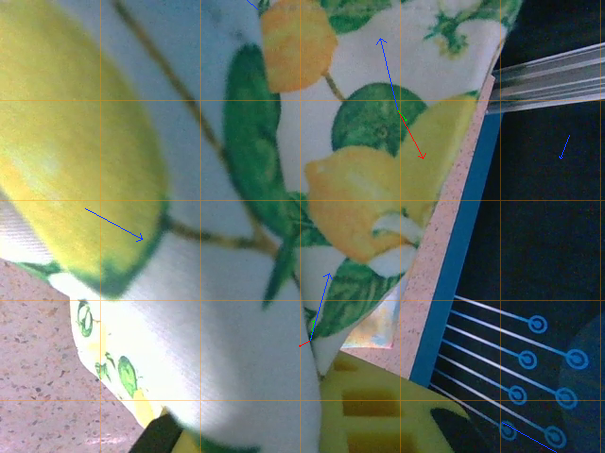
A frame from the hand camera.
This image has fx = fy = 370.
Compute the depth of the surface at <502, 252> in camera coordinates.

41.0cm

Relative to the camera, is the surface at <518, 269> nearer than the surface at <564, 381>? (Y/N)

N

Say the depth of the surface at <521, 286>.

38.4cm

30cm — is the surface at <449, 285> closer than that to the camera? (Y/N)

N

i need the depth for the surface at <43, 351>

23.4cm

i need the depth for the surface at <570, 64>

36.0cm

